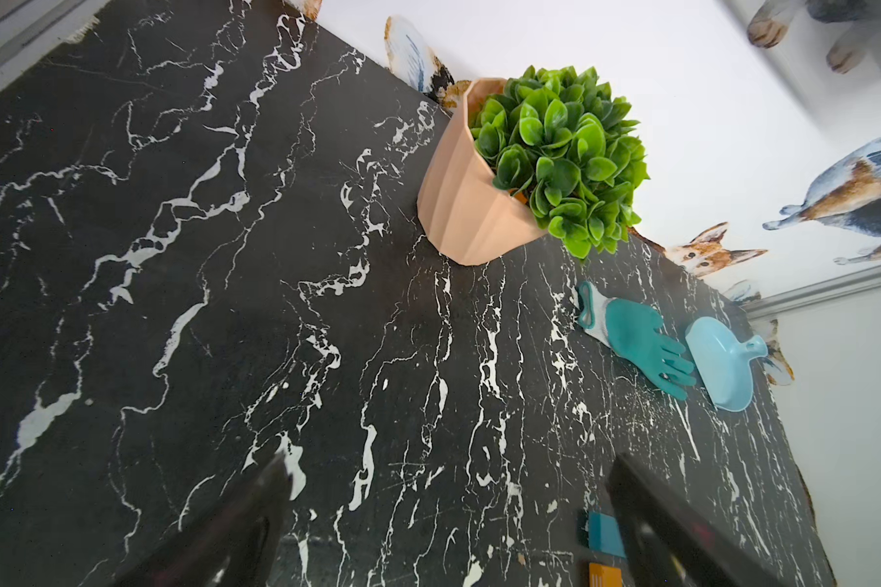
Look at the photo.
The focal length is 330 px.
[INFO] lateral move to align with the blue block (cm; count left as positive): -14
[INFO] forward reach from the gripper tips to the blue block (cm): 11
